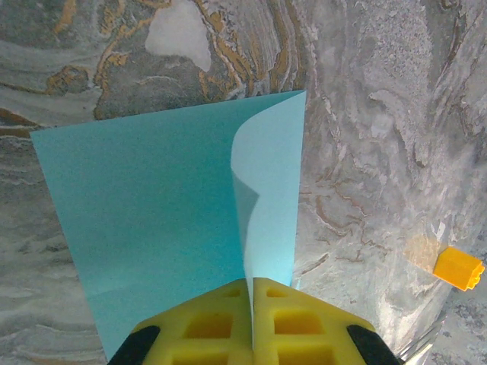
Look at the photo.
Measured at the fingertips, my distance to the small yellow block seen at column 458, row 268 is 38 centimeters.
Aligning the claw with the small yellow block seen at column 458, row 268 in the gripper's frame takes 26 centimeters right and 18 centimeters down.
